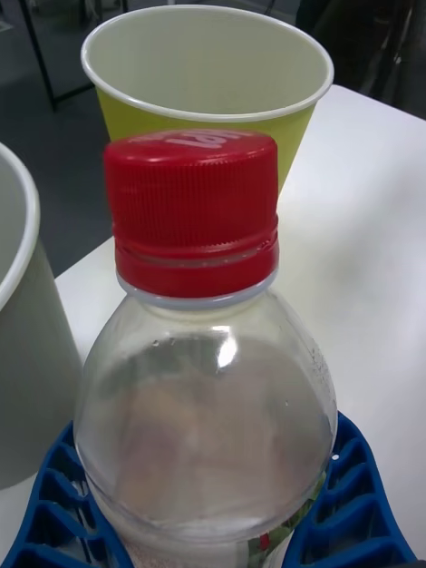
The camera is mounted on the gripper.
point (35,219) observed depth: 172 millimeters
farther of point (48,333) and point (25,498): Point (25,498)
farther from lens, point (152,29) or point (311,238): Point (311,238)
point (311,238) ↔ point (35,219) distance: 399 millimeters
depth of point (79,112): 1911 millimeters
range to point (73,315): 403 millimeters
